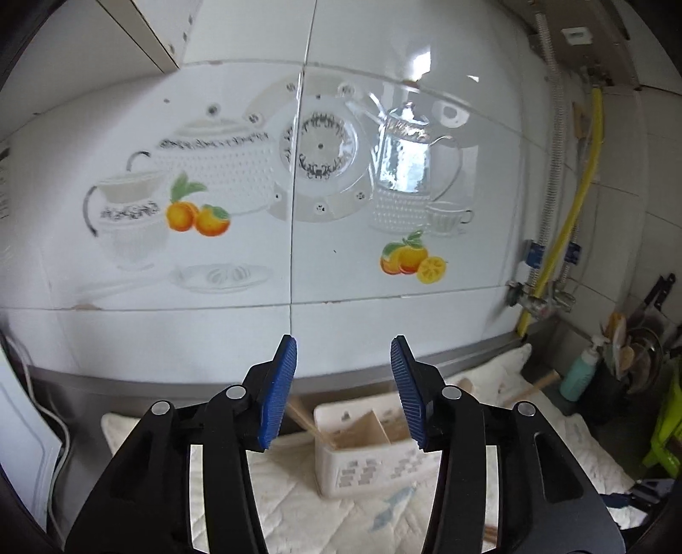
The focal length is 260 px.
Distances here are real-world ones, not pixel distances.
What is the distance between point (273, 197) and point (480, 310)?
13.91 inches

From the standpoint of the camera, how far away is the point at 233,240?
23.5 cm

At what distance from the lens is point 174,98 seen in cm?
16.3

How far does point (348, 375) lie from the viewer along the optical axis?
1.101 ft

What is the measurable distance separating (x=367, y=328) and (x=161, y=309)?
0.244 metres

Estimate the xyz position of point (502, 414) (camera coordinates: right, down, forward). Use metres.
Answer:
(0.054, 0.047, 0.069)

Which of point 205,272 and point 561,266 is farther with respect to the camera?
point 561,266

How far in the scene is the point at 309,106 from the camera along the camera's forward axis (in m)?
0.209

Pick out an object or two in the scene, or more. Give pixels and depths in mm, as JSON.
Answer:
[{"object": "holder", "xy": [375, 456], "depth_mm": 204}]

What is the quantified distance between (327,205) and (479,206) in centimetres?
20.9

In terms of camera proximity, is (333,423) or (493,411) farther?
(333,423)

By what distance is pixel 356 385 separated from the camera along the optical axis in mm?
325

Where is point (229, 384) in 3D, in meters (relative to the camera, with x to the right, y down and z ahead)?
(-0.145, 0.137, 0.291)

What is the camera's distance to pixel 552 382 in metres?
0.443

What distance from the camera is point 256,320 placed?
27.3 centimetres

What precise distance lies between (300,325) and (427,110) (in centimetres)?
28.6

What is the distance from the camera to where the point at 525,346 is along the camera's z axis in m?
0.433

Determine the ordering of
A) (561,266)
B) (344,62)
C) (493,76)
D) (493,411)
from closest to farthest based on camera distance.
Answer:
(493,411) < (344,62) < (493,76) < (561,266)
